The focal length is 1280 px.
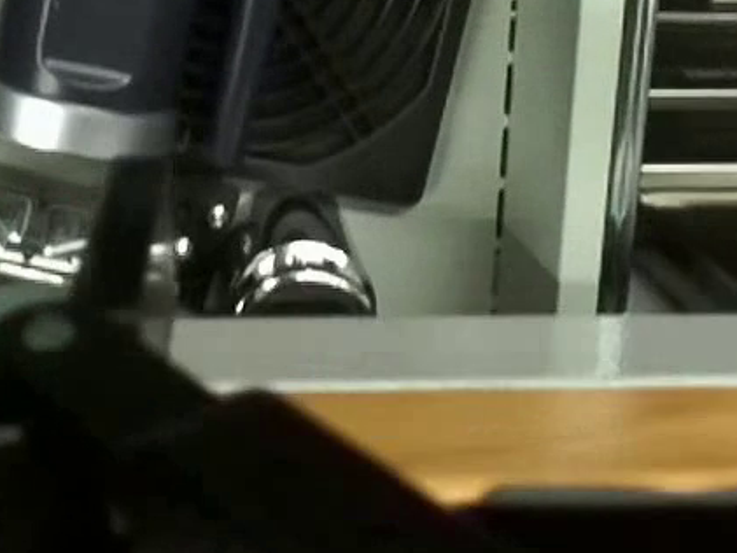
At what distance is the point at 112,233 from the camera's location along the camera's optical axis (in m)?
0.135

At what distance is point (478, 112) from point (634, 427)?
12.9cm

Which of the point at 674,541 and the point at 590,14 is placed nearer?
the point at 674,541

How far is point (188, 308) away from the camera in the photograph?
33.3cm

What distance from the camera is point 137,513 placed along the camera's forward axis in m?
0.097

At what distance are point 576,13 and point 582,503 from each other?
0.207m

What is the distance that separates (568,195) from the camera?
303mm

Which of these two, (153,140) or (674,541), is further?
(153,140)

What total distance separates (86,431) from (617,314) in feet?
0.755

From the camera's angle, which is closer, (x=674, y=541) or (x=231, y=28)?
(x=674, y=541)

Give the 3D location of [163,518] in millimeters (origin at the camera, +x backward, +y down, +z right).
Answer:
(-94, 17, -15)

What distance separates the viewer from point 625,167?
30.1 centimetres

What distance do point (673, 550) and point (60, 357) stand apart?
5.2 cm

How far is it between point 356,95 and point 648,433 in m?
0.134

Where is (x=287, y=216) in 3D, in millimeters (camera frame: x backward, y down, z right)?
(-339, -16, -22)

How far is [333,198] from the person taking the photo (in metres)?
0.355

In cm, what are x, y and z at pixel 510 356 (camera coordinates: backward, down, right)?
(-27.1, 1.6, 2.9)

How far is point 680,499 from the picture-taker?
100 millimetres

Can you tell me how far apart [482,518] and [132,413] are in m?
0.028

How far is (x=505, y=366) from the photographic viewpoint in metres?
0.267

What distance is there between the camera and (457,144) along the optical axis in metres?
0.353
